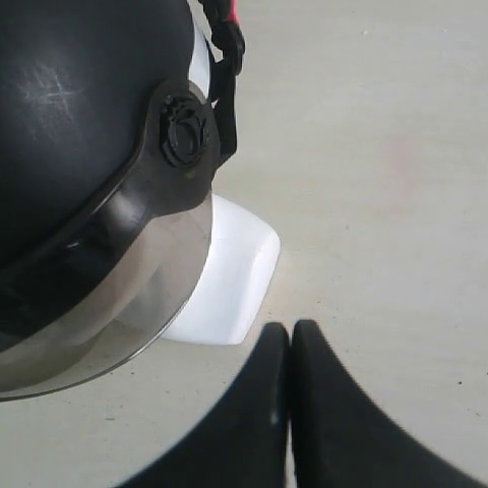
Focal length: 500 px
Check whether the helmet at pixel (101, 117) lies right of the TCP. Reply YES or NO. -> NO.
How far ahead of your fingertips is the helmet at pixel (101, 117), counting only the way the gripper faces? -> 10 cm more.
